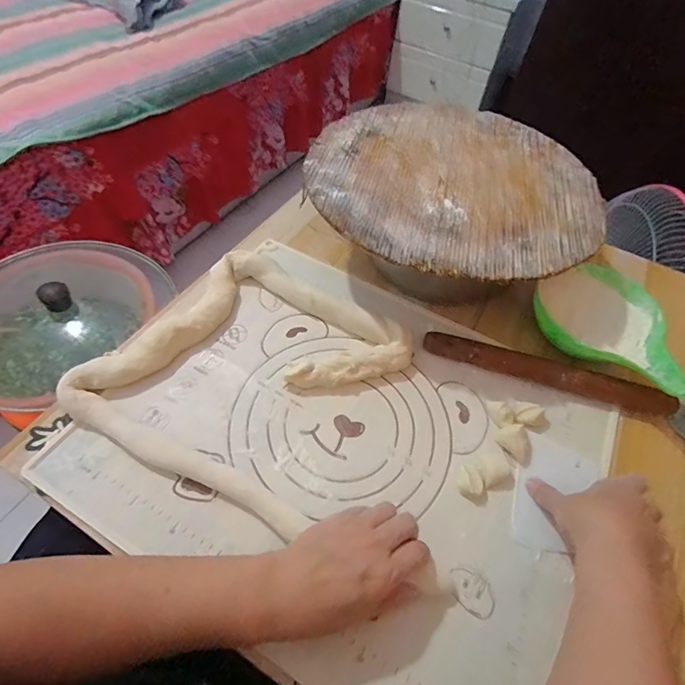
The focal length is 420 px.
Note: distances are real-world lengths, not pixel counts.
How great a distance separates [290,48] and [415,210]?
109.5cm

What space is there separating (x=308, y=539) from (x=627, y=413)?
39.4 centimetres

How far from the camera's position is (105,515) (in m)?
0.381

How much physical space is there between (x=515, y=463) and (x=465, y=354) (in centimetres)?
13.0

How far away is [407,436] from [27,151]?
0.876 meters

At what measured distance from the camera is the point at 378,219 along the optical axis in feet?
1.489

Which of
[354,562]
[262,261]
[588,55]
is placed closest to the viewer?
[354,562]

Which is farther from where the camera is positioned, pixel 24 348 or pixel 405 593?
pixel 24 348

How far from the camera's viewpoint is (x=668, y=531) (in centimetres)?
40.7

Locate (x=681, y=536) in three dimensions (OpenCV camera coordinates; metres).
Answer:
(0.330, 0.189, 0.405)

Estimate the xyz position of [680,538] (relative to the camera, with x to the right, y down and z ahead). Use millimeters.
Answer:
(328, 190, 405)

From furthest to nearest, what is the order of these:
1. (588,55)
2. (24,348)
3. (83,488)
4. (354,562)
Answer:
(588,55) > (24,348) > (83,488) > (354,562)

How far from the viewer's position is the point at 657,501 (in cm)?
42.4

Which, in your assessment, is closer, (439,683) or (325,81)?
(439,683)

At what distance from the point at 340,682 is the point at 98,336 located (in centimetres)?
64.0

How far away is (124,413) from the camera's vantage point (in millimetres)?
422

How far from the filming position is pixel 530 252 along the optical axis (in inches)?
17.36

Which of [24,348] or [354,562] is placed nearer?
[354,562]

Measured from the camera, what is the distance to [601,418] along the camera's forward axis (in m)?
0.471

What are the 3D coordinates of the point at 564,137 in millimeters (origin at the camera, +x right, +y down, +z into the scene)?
(503, -464, 942)

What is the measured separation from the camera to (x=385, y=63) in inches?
70.83

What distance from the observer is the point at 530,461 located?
1.437 ft

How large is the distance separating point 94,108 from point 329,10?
87.3 cm
